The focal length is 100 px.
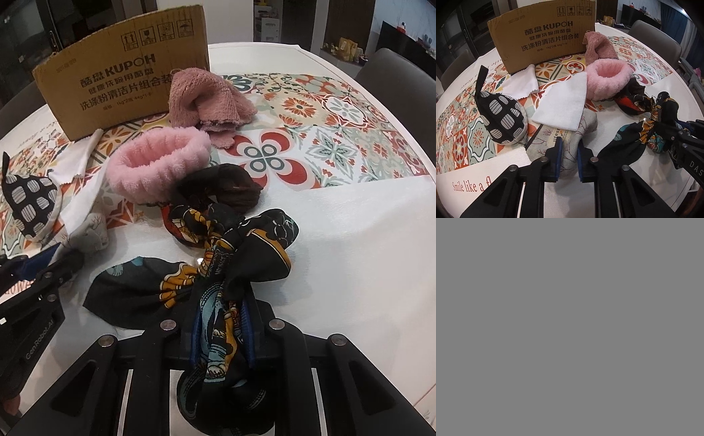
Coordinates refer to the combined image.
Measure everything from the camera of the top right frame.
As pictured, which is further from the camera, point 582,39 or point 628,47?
point 628,47

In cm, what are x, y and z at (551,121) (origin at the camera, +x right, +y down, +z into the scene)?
(-2.3, 0.9, 13.5)

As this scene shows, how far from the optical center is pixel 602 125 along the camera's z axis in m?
0.146

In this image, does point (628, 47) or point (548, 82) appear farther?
point (628, 47)

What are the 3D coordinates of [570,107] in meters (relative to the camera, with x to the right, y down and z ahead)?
(0.003, -0.009, 0.133)

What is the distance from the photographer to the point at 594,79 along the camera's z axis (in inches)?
4.91

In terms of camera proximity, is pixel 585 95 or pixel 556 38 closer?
pixel 585 95

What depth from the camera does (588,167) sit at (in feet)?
0.241

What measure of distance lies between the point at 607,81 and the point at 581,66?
114mm

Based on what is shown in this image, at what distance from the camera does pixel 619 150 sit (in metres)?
0.116

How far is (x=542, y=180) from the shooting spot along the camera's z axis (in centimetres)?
6.1

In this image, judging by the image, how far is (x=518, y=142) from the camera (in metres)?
0.137

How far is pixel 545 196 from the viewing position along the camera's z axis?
0.332ft

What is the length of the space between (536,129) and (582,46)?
0.227 m

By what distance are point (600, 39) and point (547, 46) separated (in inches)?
4.60

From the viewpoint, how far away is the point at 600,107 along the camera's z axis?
16.1cm

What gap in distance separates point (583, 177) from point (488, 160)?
16.2cm
